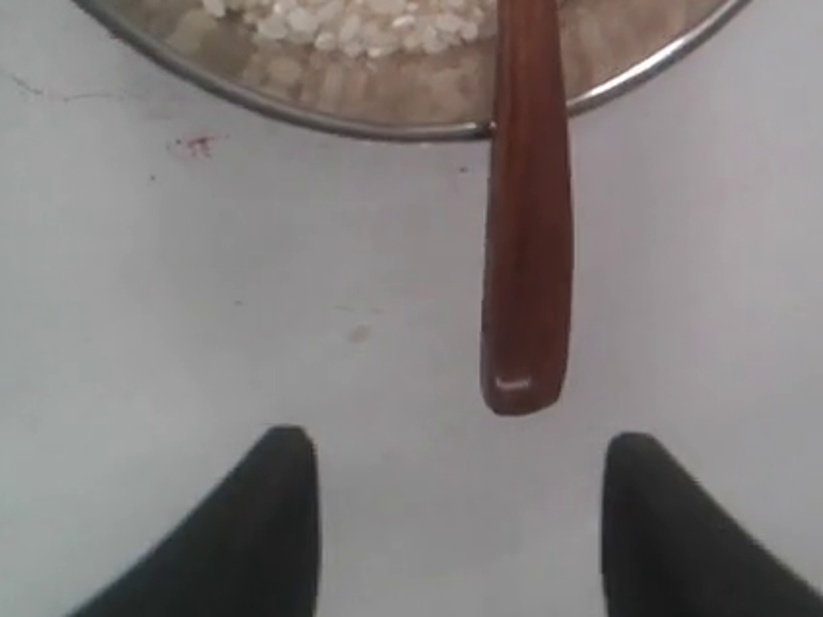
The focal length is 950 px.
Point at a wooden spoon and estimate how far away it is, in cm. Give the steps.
Position in the image: (528, 272)
Edges: (494, 139), (568, 142)
Size in pixels = √((568 − 494)² + (142 − 139)²) = 74 px
Real size ≈ 1.2 cm
Depth = focal length × real size / size in pixels = 950 × 1.2 / 74 = 15.4 cm
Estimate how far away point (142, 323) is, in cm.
22.7
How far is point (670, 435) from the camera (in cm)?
30.6
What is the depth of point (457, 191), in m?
0.24
